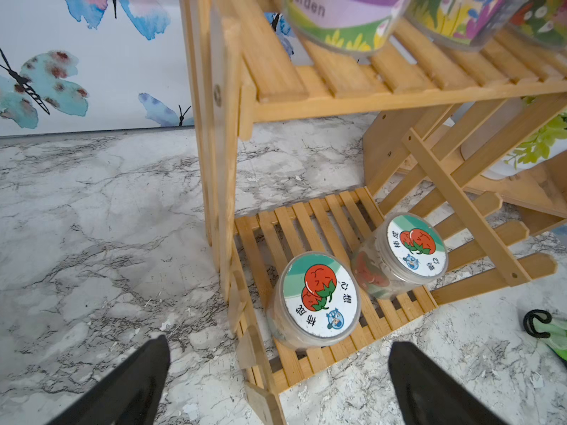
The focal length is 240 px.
[request] In this picture, how far from the camera is the point at column 256, row 179?
[reply] about 16.4 in
[request] In this image, which is closer: the point at column 337, row 107 or the point at column 152, row 109?
[reply] the point at column 337, row 107
[request] Estimate depth: the point at column 124, row 300.
[reply] about 11.0 in
[request] Not the pixel distance, the real one: how far is the point at column 319, row 198 from the point at column 445, row 341?
[reply] about 10.8 in
[request] Need depth of the point at column 319, row 198 from the camera.
[reply] about 16.8 in
